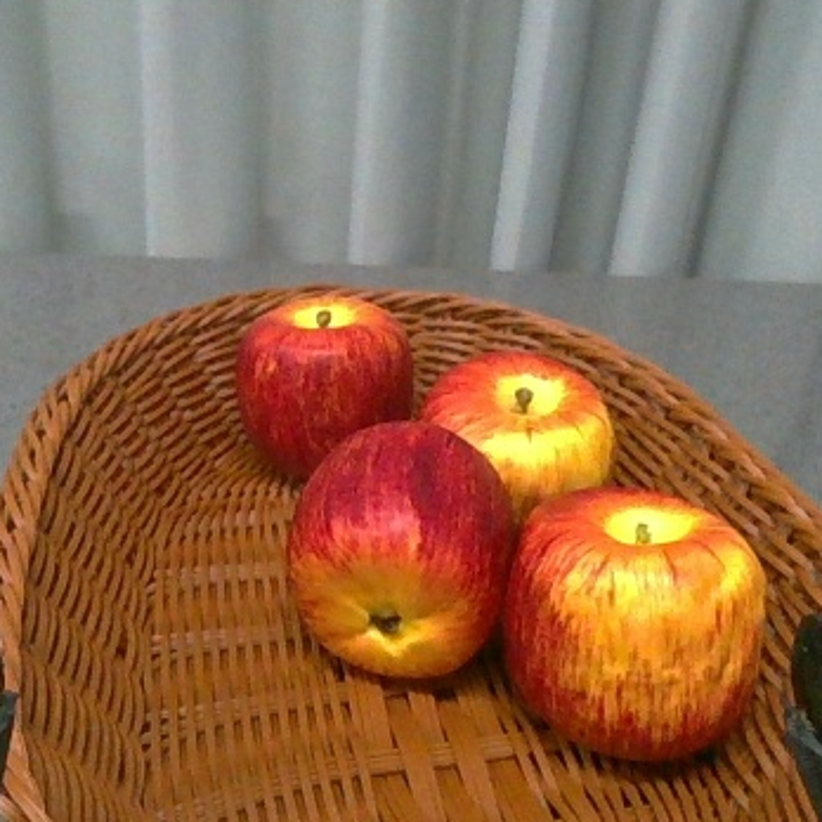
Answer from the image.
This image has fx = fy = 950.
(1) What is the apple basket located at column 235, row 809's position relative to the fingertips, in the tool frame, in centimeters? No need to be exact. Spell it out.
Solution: left: two centimetres / down: fourteen centimetres / forward: nine centimetres
